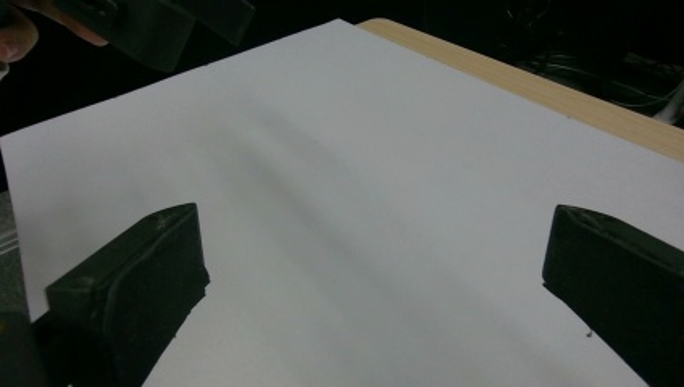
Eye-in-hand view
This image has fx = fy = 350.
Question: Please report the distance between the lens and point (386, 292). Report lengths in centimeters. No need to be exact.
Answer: The range from the camera to point (386, 292) is 25 centimeters.

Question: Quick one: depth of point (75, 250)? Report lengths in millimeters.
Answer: From where the picture was taken, point (75, 250) is about 286 millimeters away.

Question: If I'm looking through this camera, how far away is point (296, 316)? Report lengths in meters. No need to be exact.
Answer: The distance between the lens and point (296, 316) is 0.24 meters.

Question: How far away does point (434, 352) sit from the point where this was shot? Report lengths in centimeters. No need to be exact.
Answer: From the viewpoint of this photo, point (434, 352) is 22 centimeters away.

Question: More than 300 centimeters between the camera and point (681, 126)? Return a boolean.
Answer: False

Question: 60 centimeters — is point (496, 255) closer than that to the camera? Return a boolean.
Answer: True

